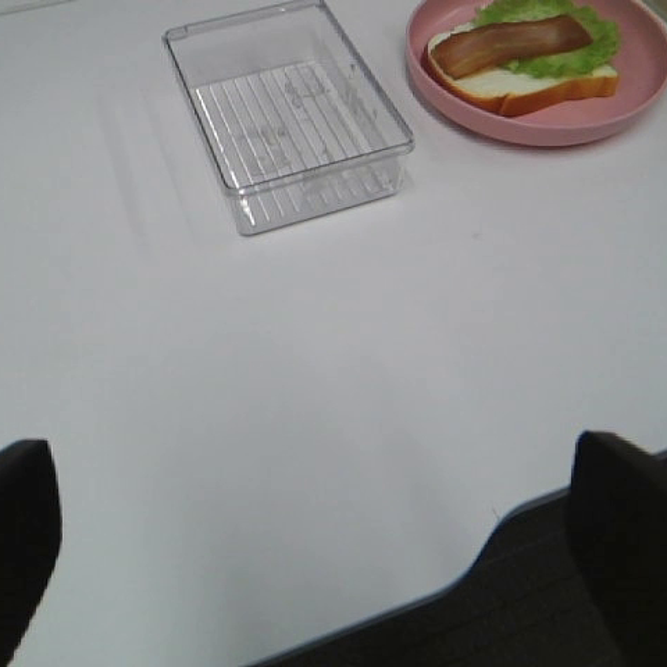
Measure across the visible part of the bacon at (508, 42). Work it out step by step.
Physical size: about 12.5 cm
Edge pixels: (435, 60), (581, 25)
Apparent size = sqrt((581 - 435)^2 + (60 - 25)^2) = 150 px
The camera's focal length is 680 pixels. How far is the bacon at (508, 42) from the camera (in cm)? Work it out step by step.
Distance from the camera = focal length * physical size / apparent size = 680 * 12.5 / 150 = 56.7 cm
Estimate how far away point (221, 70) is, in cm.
57.4
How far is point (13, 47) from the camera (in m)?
0.612
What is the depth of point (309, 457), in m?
0.380
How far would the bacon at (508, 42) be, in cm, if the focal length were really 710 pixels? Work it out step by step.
Distance from the camera = focal length * physical size / apparent size = 710 * 12.5 / 150 = 59.2 cm
